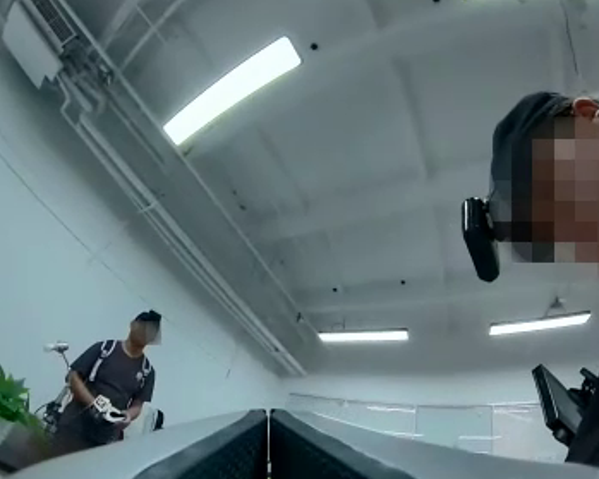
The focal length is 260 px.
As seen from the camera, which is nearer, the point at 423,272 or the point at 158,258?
the point at 158,258

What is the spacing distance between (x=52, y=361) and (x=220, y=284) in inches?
81.60

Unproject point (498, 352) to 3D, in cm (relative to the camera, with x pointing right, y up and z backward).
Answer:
(318.7, -163.3, -337.4)

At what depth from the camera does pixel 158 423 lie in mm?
2151

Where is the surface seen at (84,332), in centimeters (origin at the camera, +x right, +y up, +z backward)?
(-218.0, -88.5, -199.8)

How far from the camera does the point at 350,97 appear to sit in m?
2.506

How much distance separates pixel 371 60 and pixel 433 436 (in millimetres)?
4528

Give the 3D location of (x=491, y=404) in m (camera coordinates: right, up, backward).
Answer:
(2.796, -2.165, -2.811)

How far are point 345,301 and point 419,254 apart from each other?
1455 mm

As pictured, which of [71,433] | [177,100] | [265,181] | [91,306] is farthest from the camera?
[265,181]

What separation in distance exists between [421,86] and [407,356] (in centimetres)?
388.3

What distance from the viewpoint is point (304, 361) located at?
15.740ft

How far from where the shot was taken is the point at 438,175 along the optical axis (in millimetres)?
2801

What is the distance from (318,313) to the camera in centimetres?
466.6

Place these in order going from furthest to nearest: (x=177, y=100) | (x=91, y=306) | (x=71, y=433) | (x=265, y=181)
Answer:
1. (x=265, y=181)
2. (x=177, y=100)
3. (x=91, y=306)
4. (x=71, y=433)

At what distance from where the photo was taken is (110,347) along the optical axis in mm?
1325

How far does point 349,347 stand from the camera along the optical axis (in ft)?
15.308

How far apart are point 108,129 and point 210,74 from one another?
1369 millimetres

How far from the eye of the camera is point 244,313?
3431 millimetres

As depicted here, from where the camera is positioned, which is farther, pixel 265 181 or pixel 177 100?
pixel 265 181

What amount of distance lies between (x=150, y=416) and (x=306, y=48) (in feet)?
13.459

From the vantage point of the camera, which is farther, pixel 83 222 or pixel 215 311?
pixel 215 311

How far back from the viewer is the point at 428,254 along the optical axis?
3.465m
